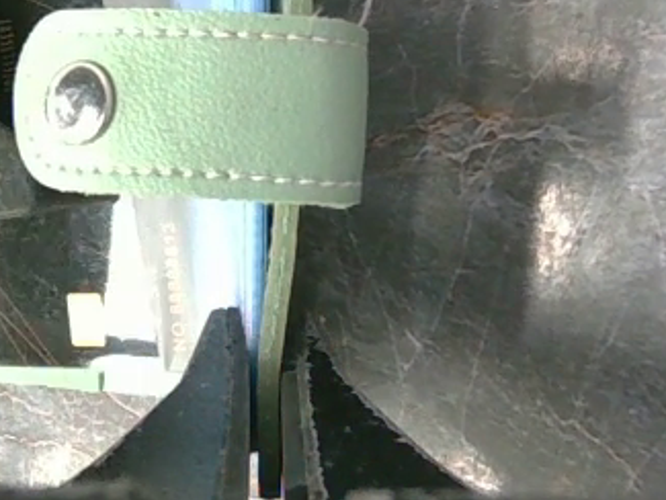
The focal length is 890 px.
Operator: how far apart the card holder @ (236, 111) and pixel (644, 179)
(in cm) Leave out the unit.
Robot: 6.3
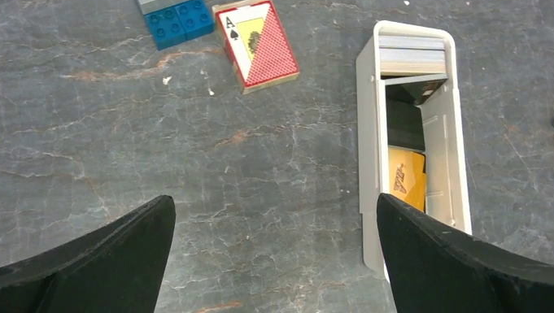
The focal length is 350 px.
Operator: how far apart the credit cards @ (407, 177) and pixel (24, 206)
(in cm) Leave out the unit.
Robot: 38.4
